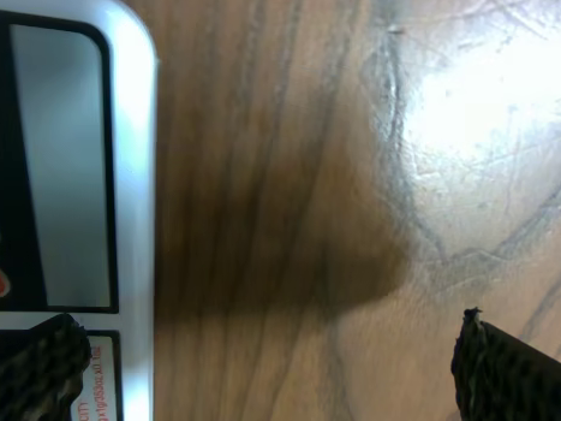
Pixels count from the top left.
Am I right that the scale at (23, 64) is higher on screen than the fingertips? Yes.
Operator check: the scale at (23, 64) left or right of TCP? Left, as far as I can tell.
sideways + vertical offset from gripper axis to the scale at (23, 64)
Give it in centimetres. Shift 4.6 centimeters to the left and 6.4 centimeters up.
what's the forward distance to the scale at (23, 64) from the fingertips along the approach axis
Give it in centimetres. Something like 0.6 centimeters.
